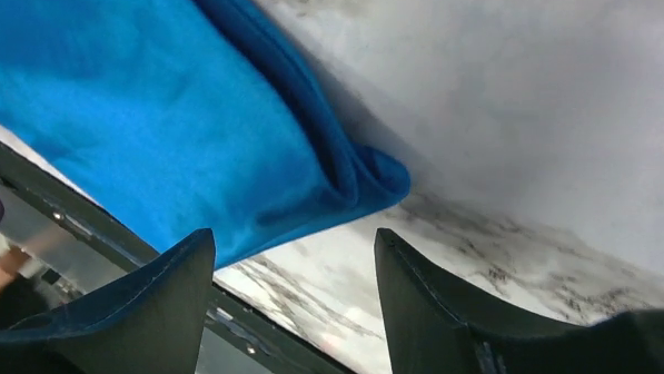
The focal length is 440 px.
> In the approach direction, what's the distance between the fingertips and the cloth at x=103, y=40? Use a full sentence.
Along where the gripper points, the separation between its tips and the cloth at x=103, y=40 is 66 mm.
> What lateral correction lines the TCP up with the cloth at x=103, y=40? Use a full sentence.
Compared with the fingertips, the cloth at x=103, y=40 sits off to the side by 72 mm to the left.
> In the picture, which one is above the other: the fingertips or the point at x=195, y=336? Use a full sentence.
In the picture, the fingertips are above the point at x=195, y=336.
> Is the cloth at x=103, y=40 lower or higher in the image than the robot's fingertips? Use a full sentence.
In the image, the cloth at x=103, y=40 appears higher than the robot's fingertips.
